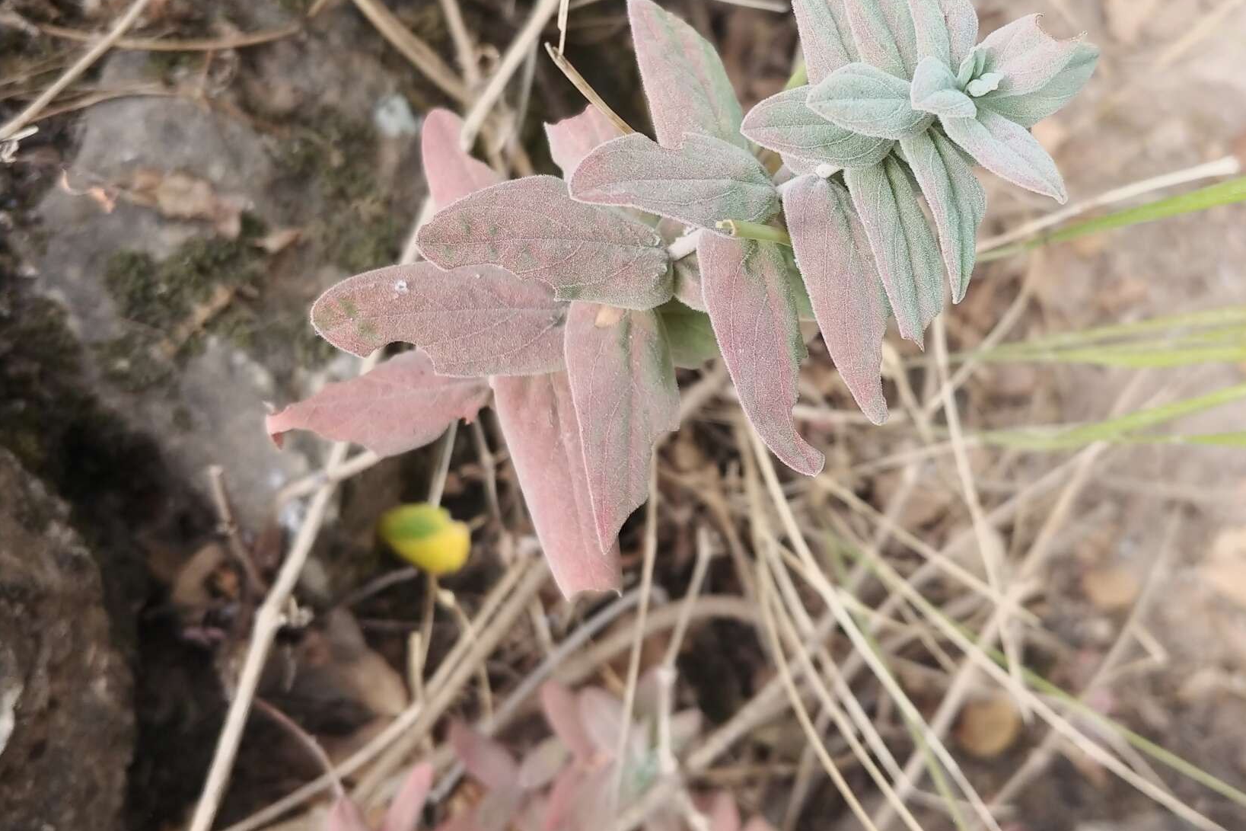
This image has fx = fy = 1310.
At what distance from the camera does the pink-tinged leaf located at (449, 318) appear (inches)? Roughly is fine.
It's about 8 in away.
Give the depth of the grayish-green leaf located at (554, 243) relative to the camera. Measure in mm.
188 mm from the camera.
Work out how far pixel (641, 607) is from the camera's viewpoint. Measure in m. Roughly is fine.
It's 0.30 m away.
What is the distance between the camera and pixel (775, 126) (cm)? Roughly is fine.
Roughly 17 cm from the viewpoint.
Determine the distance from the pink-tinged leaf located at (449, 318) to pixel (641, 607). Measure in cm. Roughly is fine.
I'd say 12 cm.
